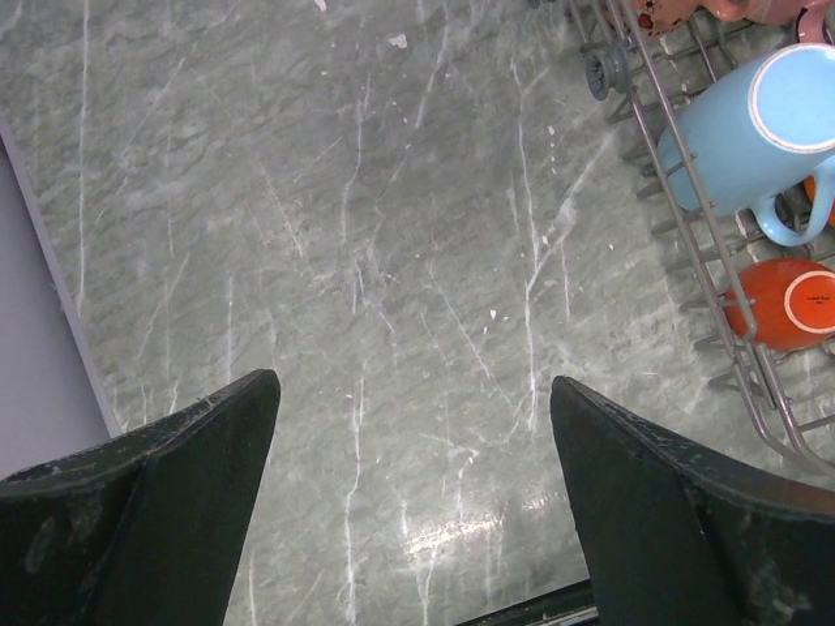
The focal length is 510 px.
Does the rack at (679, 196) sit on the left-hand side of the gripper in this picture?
no
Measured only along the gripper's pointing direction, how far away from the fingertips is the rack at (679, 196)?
Approx. 21.6 cm.
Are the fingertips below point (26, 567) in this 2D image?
No.
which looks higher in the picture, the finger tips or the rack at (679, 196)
The rack at (679, 196).
